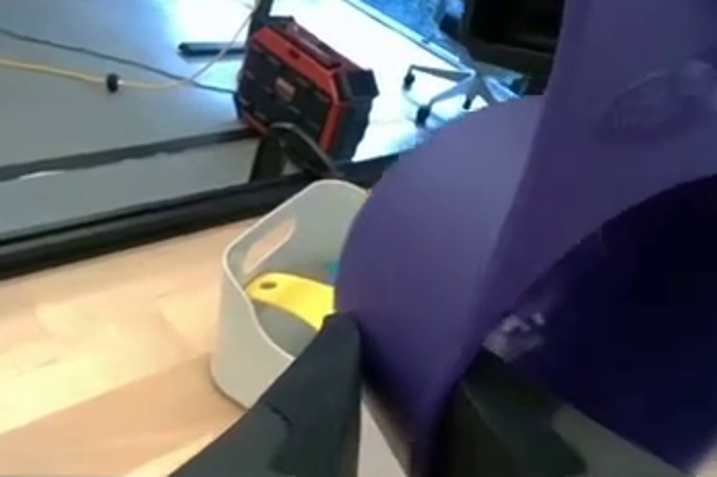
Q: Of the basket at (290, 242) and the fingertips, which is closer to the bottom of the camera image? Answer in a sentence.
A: The fingertips are closer to the bottom edge than the basket at (290, 242).
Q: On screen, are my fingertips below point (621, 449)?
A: No.
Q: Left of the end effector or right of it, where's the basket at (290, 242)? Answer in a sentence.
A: I'm going with left.
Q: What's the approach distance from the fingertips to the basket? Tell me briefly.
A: About 297 mm.
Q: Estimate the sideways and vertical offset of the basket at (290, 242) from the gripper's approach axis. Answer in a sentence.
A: Shift 32 mm left and 98 mm down.
